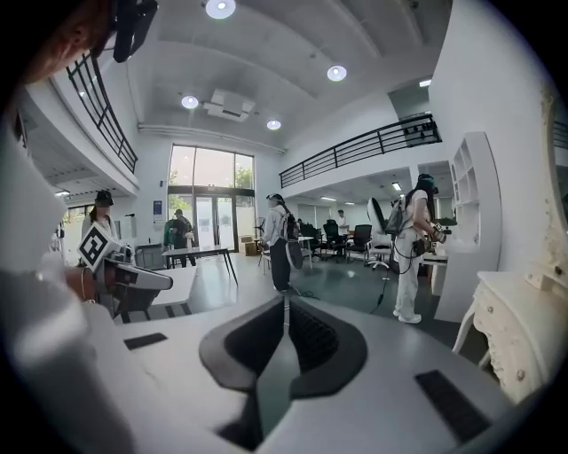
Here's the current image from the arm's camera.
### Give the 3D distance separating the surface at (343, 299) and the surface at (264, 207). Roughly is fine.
4.6 m.

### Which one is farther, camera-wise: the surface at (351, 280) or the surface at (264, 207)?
The surface at (264, 207).

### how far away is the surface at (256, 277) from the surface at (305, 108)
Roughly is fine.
5.7 m.

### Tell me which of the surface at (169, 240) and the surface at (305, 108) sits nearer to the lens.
The surface at (169, 240).

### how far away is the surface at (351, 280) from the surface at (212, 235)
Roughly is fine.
4.7 m.

